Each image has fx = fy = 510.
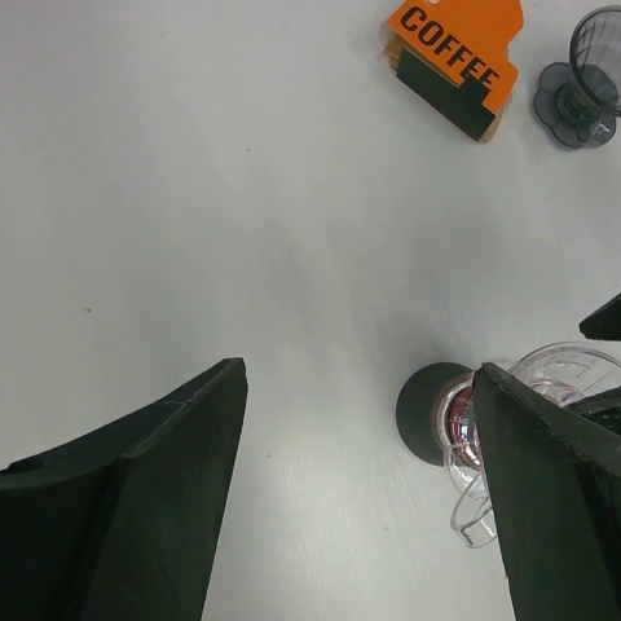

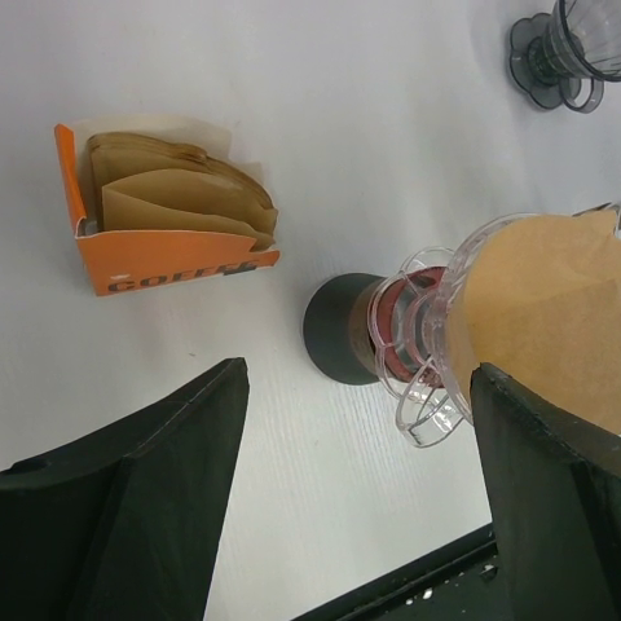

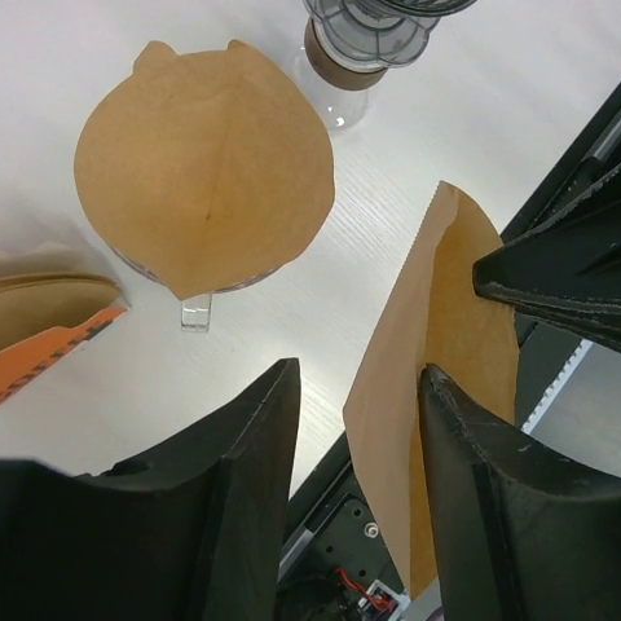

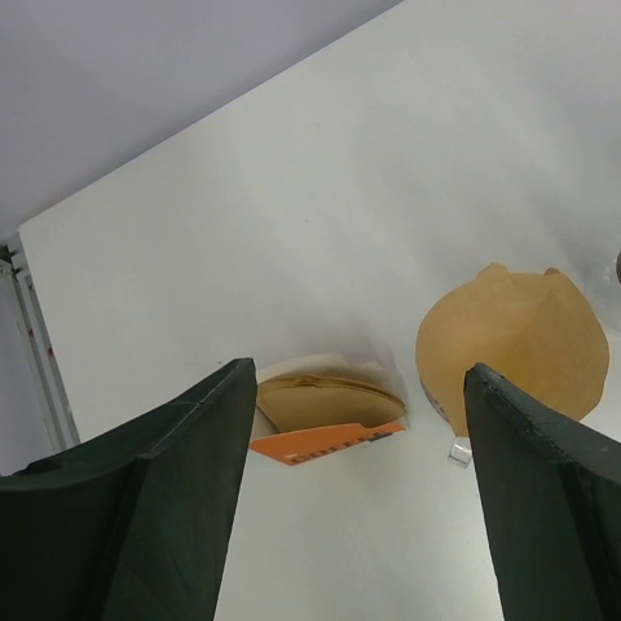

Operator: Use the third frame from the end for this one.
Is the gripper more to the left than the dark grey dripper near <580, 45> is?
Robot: yes
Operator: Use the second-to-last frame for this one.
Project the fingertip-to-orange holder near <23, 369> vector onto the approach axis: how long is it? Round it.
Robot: around 4 in
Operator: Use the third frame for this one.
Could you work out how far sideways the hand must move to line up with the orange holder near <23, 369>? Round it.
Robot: left 9 in
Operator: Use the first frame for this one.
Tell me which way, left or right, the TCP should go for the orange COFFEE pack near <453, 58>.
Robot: right
